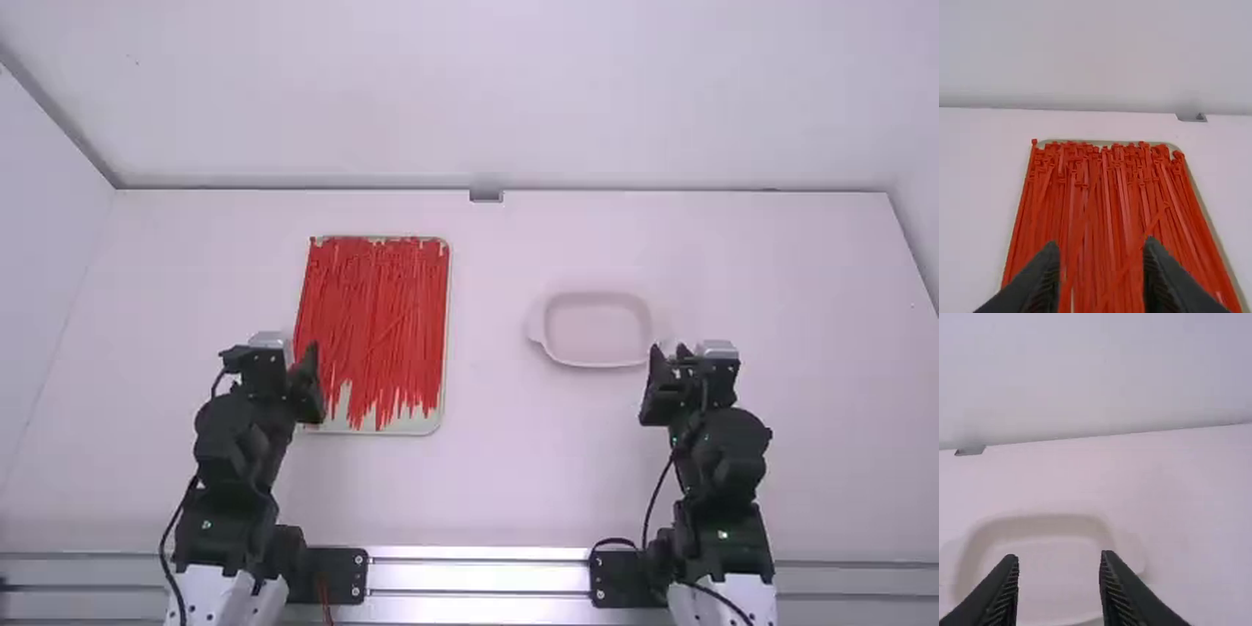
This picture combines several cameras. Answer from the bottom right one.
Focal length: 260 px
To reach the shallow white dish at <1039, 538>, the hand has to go left.
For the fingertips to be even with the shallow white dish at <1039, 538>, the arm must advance 21.1 cm.
